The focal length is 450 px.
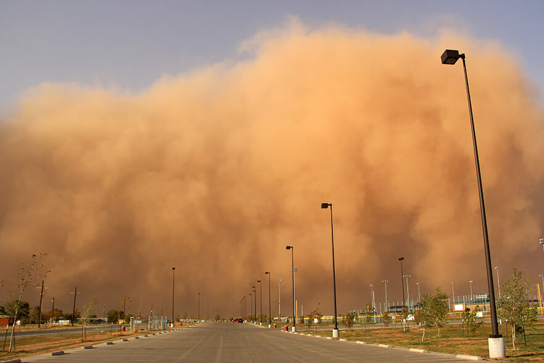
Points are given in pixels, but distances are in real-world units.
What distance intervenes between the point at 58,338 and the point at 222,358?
2705 centimetres

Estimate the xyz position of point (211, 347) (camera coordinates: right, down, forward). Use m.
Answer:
(-3.21, 8.81, 23.99)

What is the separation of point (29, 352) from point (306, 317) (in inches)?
1828

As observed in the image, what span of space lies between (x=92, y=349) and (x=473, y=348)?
1787 centimetres

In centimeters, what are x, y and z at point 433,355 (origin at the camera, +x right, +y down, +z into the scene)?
(593, 641, 1653)

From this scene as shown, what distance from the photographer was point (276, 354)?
19.2 metres

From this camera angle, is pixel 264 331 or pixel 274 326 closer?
pixel 264 331

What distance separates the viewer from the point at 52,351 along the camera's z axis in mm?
22270

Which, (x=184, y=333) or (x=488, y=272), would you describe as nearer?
(x=488, y=272)

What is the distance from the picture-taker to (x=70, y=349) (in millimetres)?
22840

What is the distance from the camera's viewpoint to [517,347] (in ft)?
60.9

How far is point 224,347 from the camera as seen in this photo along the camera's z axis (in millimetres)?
23897

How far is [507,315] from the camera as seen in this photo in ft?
60.3

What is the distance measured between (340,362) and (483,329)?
1016 inches

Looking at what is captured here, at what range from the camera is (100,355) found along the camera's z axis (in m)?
18.7

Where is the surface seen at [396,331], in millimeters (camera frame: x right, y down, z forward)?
(11336, 13576, 40822)

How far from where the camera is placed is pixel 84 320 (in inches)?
1330

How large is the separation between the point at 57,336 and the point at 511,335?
3841 cm

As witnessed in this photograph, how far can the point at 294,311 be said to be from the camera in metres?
53.8

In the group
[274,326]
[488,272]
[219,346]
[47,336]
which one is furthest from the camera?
[274,326]

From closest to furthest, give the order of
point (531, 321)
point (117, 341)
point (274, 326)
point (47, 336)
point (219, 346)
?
point (531, 321), point (219, 346), point (117, 341), point (47, 336), point (274, 326)

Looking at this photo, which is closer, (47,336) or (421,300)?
(421,300)

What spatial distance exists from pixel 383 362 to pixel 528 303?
309 inches
